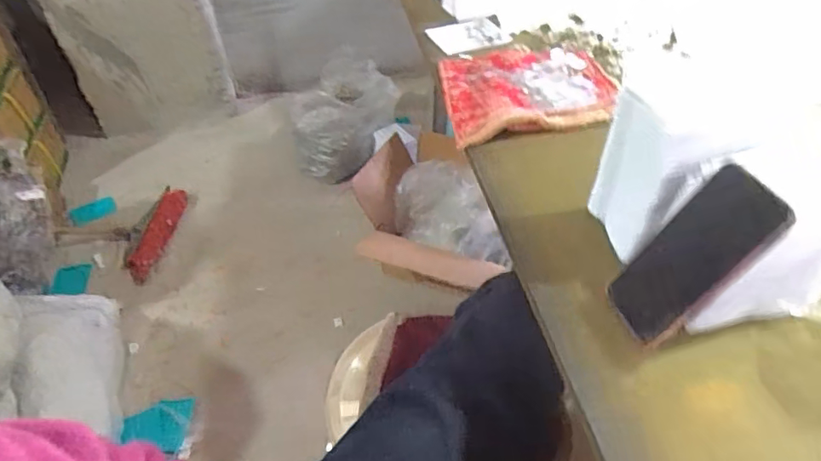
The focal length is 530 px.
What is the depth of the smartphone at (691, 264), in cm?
46.7
